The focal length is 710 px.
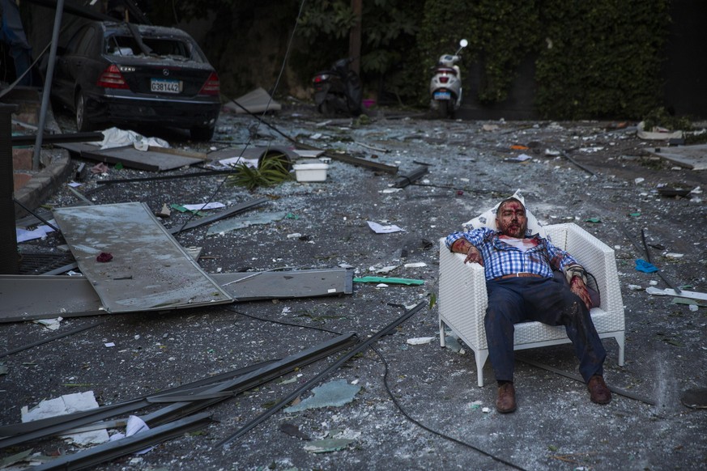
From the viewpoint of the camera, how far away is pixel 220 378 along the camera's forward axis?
403cm

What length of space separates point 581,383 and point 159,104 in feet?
26.5

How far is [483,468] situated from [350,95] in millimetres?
13142

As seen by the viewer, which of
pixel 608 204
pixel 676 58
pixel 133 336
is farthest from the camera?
pixel 676 58

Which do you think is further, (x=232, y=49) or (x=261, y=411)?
(x=232, y=49)

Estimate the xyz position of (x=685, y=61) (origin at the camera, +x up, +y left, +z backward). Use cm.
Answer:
(348, -663, -1420)

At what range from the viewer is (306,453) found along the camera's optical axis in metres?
3.32

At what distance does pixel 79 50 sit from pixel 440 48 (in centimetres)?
800

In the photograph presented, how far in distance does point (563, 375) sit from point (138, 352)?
8.39ft

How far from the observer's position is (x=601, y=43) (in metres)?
14.7

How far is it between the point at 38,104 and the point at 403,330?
8792 mm

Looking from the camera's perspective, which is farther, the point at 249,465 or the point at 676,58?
the point at 676,58

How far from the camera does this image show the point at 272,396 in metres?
3.85

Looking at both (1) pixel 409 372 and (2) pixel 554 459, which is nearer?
(2) pixel 554 459

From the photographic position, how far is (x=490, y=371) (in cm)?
412

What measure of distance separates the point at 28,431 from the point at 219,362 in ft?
3.86

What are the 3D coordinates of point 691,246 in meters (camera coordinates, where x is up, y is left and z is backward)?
(-0.10, -2.99, -6.31)

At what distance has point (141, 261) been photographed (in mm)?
5574

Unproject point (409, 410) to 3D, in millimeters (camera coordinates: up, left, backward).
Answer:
(-911, -290, -3695)

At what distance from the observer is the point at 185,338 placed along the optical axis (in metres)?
4.63

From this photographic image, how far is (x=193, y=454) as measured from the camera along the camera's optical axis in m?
3.32

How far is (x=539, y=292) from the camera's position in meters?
3.98

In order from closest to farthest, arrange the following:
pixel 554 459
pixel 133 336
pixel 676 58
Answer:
pixel 554 459 < pixel 133 336 < pixel 676 58
